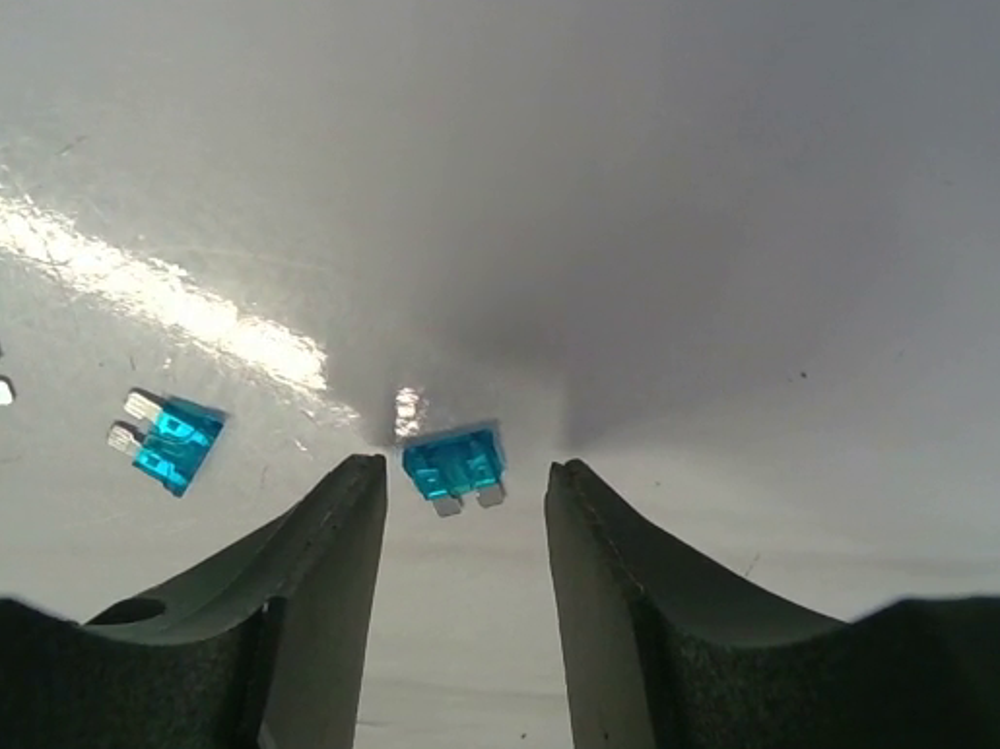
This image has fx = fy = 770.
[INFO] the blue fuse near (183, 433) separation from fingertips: 5 centimetres
